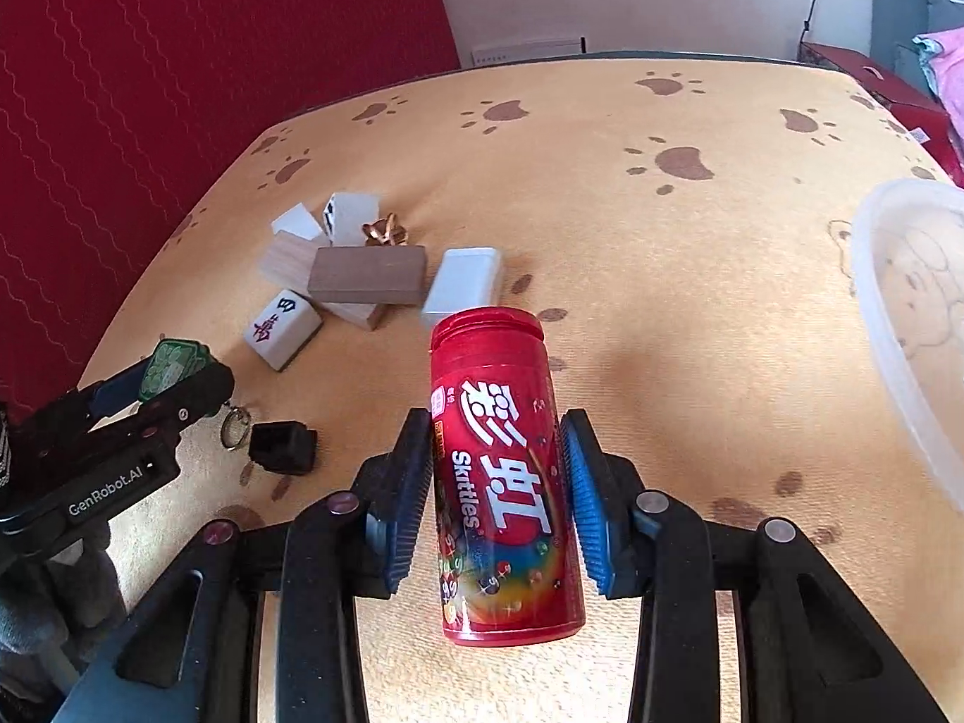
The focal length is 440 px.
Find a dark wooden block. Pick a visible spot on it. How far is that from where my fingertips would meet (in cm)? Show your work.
Where the fingertips would meet: pixel (504, 428), depth ≈ 12.9 cm
Dark wooden block: pixel (386, 274), depth ≈ 20.7 cm
Ahead = object depth − fingertip depth = 20.7 − 12.9 = 7.8 cm
Right of the fingertips ≈ -5.7 cm
Down from the fingertips ≈ -5.3 cm
Total distance = √(ahead² + right² + down²) = √(7.8² + (-5.7)² + (-5.3)²) = 11.0 cm
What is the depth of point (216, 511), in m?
0.165
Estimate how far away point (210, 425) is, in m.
0.200
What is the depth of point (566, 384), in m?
0.177
